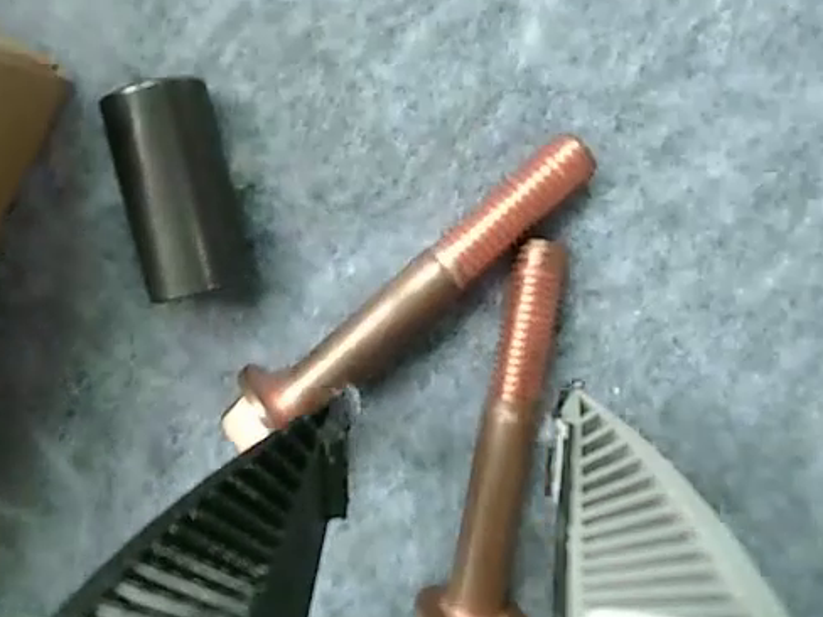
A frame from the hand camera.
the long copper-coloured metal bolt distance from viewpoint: 13.0 cm.
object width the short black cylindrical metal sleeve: 1.8 cm.
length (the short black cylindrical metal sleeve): 3.5 cm.
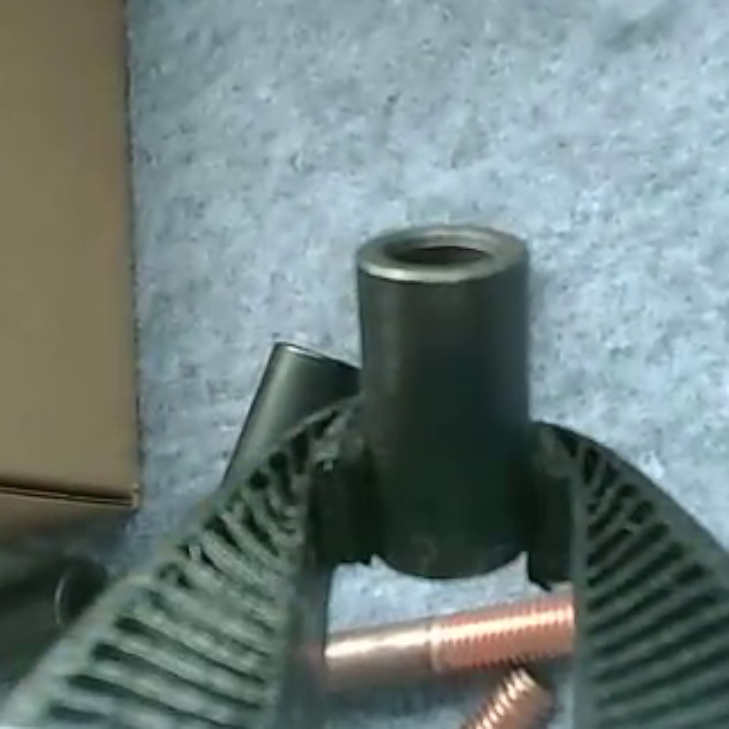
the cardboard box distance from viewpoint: 20.7 cm.
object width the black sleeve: 1.8 cm.
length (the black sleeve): 3.9 cm.
